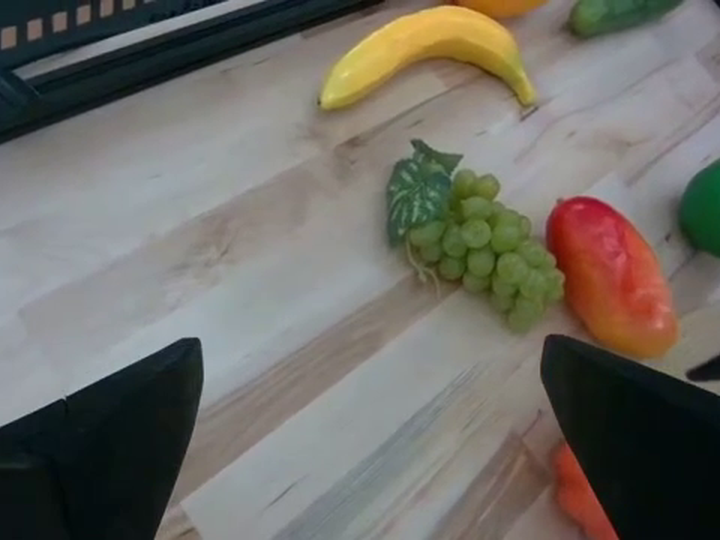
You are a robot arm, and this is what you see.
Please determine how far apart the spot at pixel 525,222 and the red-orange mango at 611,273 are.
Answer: 2.5 inches
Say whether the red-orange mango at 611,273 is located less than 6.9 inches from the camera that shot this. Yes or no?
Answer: no
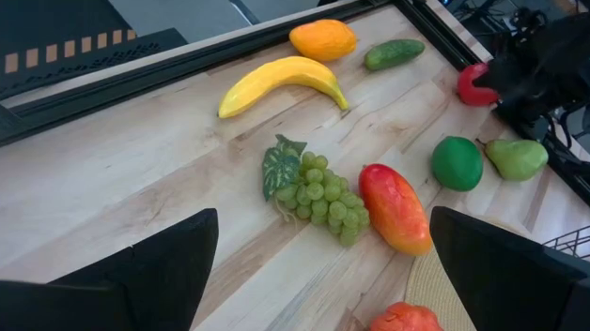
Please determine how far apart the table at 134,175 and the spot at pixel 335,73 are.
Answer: 13.1 inches
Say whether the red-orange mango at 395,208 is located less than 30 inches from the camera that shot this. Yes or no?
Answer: yes
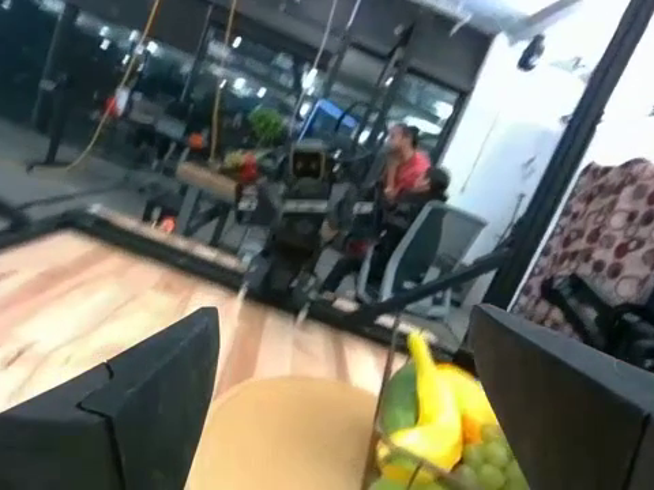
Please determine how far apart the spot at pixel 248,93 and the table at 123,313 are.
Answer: 170.8 inches
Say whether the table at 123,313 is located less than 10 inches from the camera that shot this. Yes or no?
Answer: no
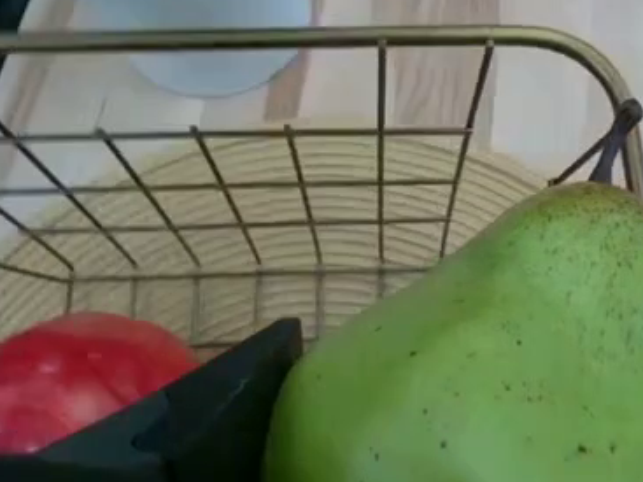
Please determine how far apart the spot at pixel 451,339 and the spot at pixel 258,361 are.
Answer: 1.2 inches
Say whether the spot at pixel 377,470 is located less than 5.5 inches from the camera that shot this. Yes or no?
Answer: yes
